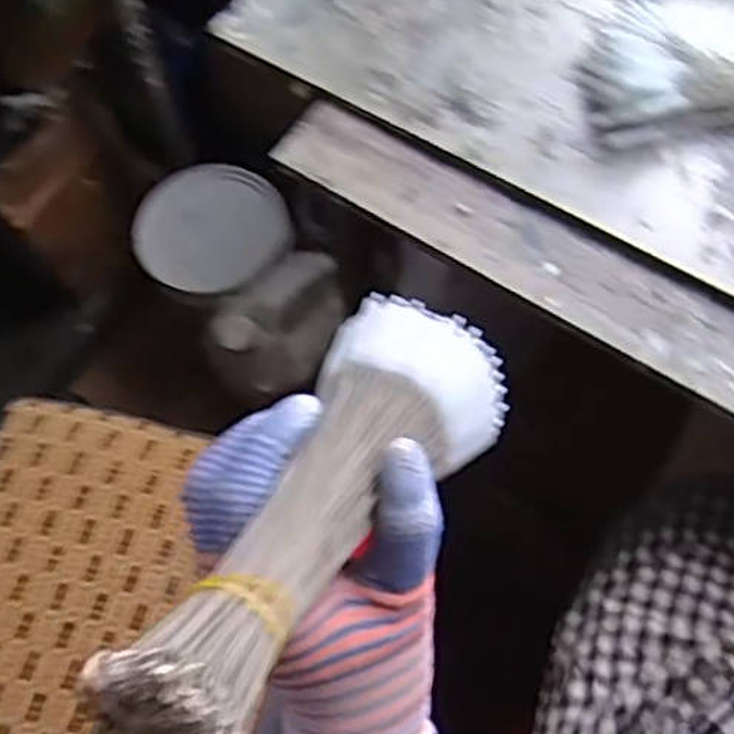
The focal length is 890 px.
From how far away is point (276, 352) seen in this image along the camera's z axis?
1.067 meters

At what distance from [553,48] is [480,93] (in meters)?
0.079

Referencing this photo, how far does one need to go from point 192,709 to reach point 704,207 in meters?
0.504

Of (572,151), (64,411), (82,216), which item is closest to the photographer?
(572,151)

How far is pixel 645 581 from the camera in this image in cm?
62.4

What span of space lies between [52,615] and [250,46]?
0.441m

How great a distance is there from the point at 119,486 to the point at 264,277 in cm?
46.5

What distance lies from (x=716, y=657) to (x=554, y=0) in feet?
1.643

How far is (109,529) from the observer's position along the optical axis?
70.0cm

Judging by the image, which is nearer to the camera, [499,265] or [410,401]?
[410,401]

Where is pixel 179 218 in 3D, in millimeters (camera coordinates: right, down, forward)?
(-251, -203, 1211)

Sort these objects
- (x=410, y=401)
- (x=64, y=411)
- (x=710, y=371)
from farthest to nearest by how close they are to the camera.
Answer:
(x=64, y=411) > (x=710, y=371) > (x=410, y=401)

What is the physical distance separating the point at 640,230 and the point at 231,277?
679 mm

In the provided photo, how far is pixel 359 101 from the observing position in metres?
0.662

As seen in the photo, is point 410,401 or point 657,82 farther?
point 657,82

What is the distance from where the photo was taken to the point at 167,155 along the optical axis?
132.5cm

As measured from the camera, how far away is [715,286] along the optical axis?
59.4cm

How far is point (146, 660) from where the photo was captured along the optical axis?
254 mm

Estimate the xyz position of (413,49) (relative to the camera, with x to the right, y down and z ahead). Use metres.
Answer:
(0.036, -0.251, 0.677)

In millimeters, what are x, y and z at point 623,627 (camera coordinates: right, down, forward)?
(172, 172, 602)

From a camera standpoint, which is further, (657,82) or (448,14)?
(448,14)

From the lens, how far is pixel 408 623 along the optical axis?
0.353 metres

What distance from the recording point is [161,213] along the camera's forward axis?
1.209 m
